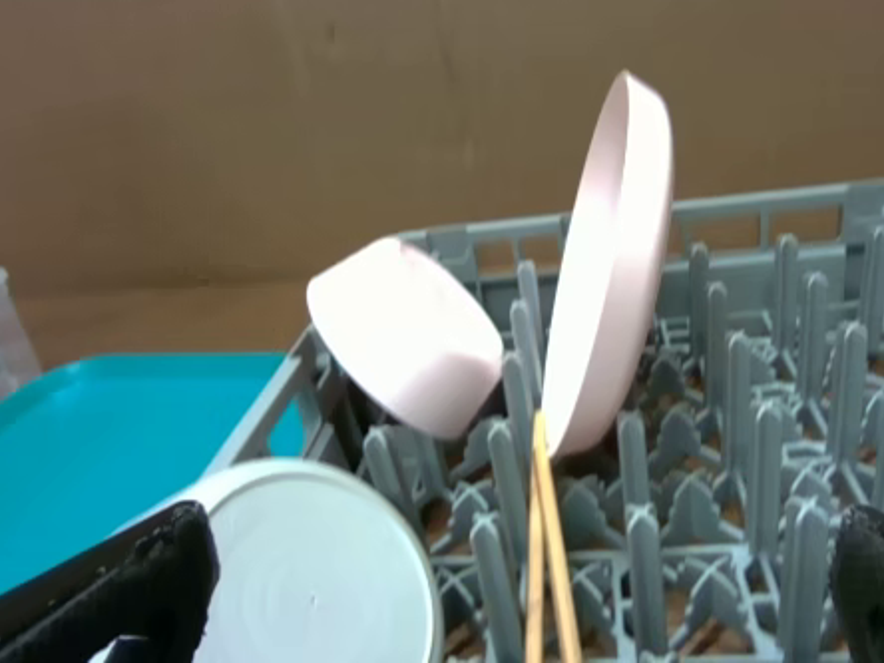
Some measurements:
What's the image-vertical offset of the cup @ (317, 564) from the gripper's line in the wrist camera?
8.7 cm down

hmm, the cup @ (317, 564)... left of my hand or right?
left

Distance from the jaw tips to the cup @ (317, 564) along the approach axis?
7.7 cm

